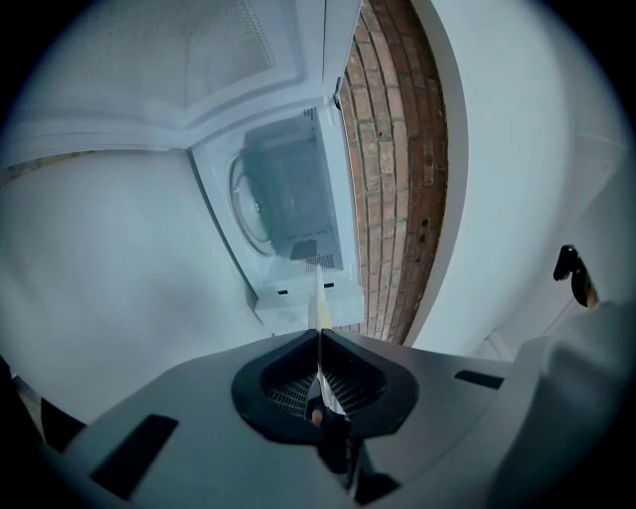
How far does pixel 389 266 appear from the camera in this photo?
66.0 centimetres

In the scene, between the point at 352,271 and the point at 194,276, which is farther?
the point at 352,271

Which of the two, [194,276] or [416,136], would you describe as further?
[416,136]

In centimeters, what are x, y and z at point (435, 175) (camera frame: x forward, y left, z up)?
(44.6, -44.8, 30.8)

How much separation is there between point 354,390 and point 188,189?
0.32m

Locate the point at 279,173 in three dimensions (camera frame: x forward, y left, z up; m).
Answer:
(0.406, 0.113, 0.246)

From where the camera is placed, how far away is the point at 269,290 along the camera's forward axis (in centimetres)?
31.3

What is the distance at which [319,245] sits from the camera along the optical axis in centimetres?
41.6

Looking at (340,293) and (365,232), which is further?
(365,232)

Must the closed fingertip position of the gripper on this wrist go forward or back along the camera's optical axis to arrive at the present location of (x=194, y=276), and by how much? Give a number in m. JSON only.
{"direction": "forward", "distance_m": 0.079}

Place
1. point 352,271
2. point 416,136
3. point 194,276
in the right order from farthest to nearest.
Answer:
point 416,136
point 352,271
point 194,276

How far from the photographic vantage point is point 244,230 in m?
0.27

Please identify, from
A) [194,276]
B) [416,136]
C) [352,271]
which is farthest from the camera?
[416,136]

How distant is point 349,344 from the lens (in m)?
0.08

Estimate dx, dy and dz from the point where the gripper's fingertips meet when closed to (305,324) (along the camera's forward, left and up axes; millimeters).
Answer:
(217, 36, -103)

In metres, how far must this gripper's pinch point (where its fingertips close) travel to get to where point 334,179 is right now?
0.19

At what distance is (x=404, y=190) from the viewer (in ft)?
1.58

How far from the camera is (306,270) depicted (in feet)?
1.05

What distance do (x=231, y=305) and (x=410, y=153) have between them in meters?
0.68

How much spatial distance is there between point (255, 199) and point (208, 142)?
17.8 centimetres

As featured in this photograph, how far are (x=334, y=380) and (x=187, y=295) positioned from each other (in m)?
0.21

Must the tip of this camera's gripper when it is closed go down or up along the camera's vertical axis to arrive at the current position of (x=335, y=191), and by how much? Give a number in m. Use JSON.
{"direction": "up", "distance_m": 0.151}

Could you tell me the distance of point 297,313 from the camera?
0.31 meters

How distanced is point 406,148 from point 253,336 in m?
0.72

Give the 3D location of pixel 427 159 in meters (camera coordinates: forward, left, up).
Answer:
(0.419, -0.398, 0.352)

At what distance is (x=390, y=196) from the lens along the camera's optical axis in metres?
0.49

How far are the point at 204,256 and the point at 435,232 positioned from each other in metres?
0.80
